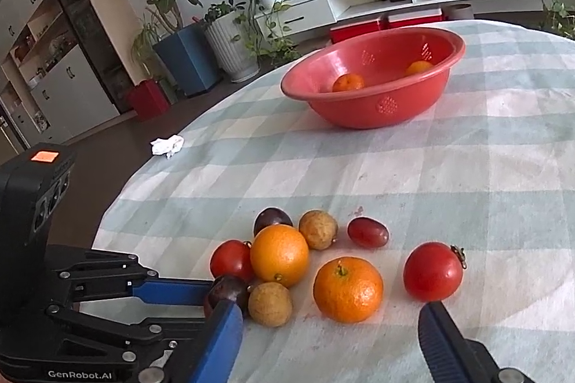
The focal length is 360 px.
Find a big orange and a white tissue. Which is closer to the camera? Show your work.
Big orange: pixel (347, 286), depth: about 18.2 cm
White tissue: pixel (170, 145), depth: about 46.2 cm
Compare the depths: 18.2 < 46.2
Closer to the camera: big orange
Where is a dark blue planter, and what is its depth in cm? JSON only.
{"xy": [186, 54], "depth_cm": 229.4}
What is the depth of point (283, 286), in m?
0.208
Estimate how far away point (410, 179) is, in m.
0.269
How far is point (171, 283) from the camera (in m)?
0.220
